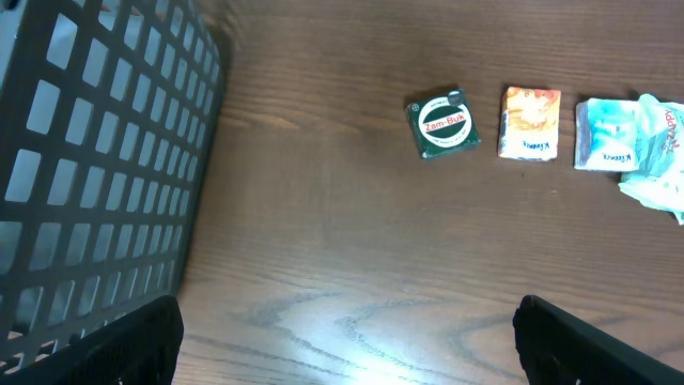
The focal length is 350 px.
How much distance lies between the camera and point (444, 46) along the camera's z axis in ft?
1.345

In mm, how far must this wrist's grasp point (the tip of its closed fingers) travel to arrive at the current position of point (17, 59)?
180

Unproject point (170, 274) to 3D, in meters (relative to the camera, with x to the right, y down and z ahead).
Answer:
(-0.182, 0.085, 0.360)

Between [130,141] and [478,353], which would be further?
[478,353]

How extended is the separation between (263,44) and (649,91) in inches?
17.76

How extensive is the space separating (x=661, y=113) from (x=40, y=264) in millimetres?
524

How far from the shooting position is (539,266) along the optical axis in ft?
1.222

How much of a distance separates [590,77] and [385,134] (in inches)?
9.62

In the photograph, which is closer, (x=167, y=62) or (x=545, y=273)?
(x=167, y=62)

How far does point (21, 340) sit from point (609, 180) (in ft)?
1.678

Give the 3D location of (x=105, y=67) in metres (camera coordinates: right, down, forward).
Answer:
(-0.145, -0.076, 0.208)

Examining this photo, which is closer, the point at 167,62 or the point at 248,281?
the point at 167,62

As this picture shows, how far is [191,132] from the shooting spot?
0.350 meters

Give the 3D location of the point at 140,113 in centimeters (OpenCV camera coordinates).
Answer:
(-15.0, -5.9, 25.4)

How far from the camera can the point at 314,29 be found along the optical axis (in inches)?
16.67

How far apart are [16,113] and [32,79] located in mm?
18

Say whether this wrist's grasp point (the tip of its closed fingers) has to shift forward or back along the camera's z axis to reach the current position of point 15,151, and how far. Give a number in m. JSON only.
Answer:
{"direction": "forward", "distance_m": 0.063}

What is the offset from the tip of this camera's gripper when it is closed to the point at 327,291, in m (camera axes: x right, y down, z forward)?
(-0.018, 0.075, 0.289)

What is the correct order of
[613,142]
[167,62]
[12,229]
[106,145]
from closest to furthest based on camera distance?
[12,229], [106,145], [167,62], [613,142]

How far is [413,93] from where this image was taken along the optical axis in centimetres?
40.5

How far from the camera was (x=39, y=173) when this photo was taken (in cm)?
17.4

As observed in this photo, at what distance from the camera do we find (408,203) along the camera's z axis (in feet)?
1.280

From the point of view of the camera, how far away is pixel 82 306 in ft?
0.743

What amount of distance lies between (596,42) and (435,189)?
0.257 metres

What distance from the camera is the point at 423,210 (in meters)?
0.388

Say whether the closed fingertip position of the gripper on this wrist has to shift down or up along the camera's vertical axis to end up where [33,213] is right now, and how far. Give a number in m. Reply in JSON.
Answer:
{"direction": "up", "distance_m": 0.023}

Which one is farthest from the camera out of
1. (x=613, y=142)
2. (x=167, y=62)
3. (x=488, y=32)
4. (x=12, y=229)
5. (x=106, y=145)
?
(x=488, y=32)
